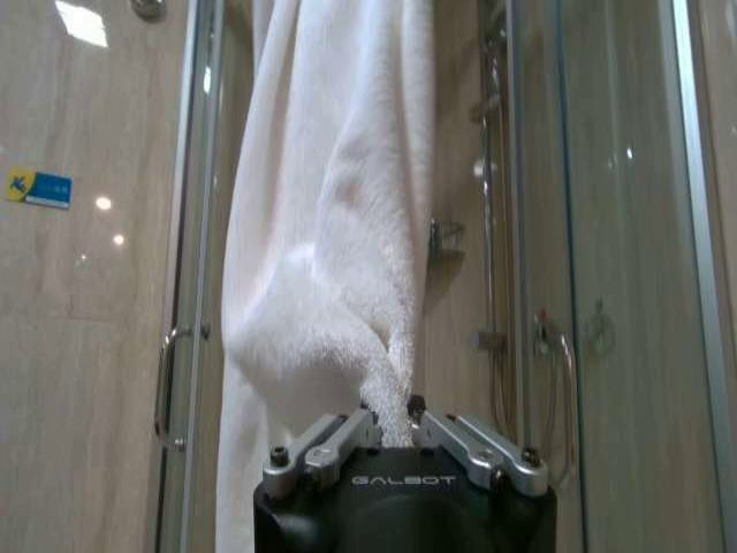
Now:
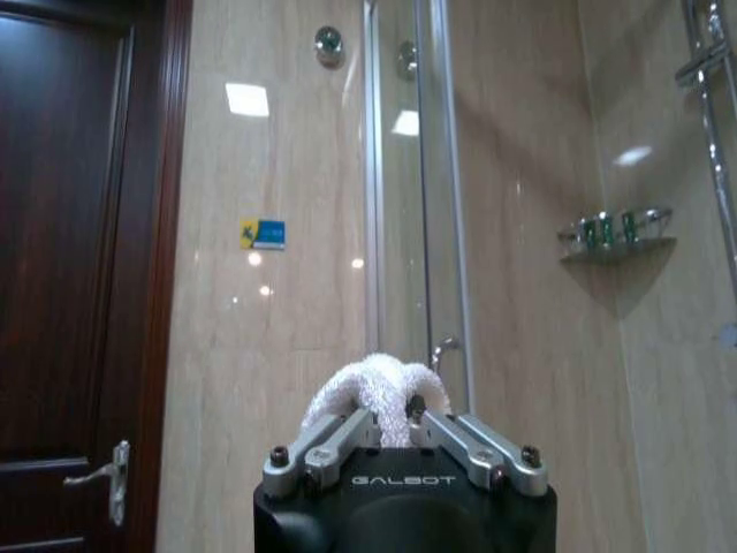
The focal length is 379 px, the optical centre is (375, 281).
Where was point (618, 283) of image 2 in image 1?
[427, 284]
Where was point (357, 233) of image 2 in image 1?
[163, 203]
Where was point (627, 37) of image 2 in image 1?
[451, 62]
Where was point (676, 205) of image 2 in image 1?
[467, 224]
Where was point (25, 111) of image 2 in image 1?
out of view
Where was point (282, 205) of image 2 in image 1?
[70, 160]
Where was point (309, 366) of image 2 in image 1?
[88, 338]
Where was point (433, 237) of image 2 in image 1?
[189, 225]
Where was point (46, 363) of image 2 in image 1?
out of view
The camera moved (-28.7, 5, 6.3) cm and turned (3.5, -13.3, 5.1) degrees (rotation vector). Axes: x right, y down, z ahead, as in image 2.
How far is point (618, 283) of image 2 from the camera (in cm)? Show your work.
In image 1: (427, 284)
Lens distortion: small
Without the rotation = (427, 284) rotated by (-3.5, 13.3, -5.1) degrees = (523, 299)
Parallax in x = 523 - 618 = -95 px
Pixels from centre = 523 - 375 = 148 px
Depth = (focal length * move right - pixels from centre * move ahead) / parallax = (379 * (-28.7) - 148 * 6.3) / (-95) = (-10877.3 - 932.4) / (-95) = -11809.7 / (-95) = 124.3 cm
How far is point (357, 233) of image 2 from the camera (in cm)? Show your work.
In image 1: (163, 203)
Lens distortion: small, but non-square pixels can throw off triangulation
Depth by eye ≈ 107.2 cm
